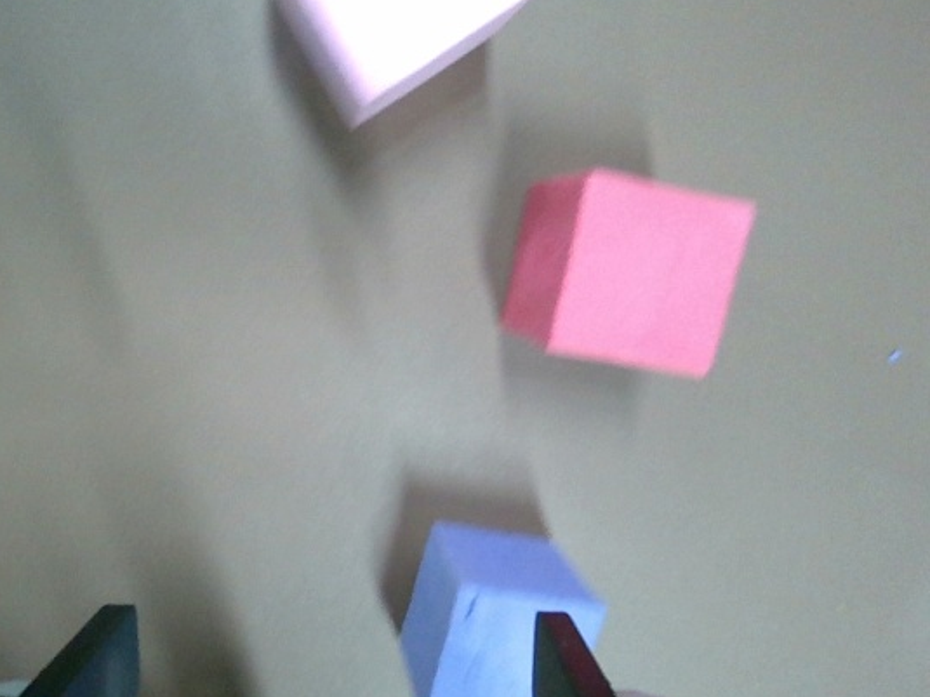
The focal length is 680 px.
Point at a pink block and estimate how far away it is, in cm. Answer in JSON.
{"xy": [626, 266], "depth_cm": 22.1}
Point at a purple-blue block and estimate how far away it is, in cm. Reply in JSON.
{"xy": [484, 583], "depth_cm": 25.4}
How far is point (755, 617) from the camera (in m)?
0.332
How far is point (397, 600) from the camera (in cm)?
30.9
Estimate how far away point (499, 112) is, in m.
0.263
